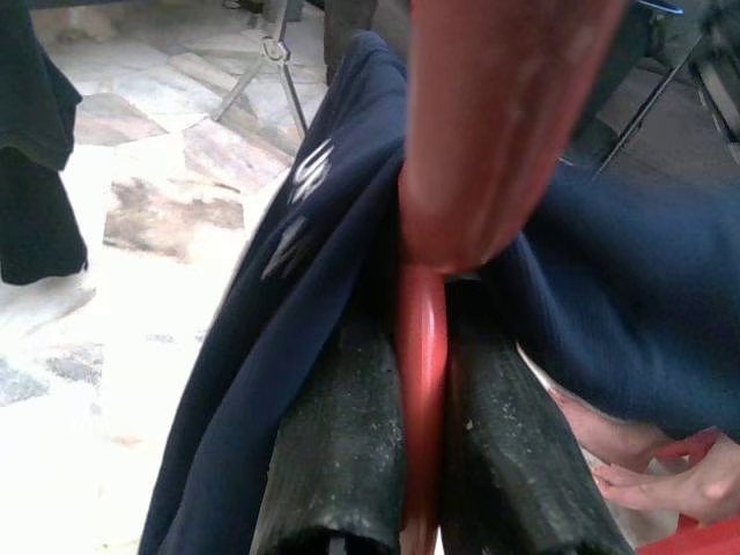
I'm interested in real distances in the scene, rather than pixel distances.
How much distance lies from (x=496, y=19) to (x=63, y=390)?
0.896 meters

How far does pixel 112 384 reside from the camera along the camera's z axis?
0.785 meters

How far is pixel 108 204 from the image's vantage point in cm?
104.8

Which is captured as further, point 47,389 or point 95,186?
point 95,186

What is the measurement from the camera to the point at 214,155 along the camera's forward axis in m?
1.264

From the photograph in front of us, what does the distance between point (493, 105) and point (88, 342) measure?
922mm

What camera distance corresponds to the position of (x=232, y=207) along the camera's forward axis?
114.9 centimetres

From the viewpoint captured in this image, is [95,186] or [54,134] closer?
[54,134]

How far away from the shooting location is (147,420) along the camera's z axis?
2.502 ft

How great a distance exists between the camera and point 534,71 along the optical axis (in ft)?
0.236

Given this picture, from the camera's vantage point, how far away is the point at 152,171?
1156 mm

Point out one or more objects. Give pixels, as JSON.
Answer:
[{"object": "navy cloth", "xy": [623, 301]}, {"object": "red hanger", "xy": [422, 335]}]

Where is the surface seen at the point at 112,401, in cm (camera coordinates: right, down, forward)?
(-43.0, 20.3, 76.7)

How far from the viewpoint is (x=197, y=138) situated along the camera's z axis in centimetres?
129.3

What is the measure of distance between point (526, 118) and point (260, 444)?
67mm

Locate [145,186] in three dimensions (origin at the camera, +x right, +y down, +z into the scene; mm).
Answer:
(-546, -225, 1113)

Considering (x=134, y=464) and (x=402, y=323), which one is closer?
(x=402, y=323)
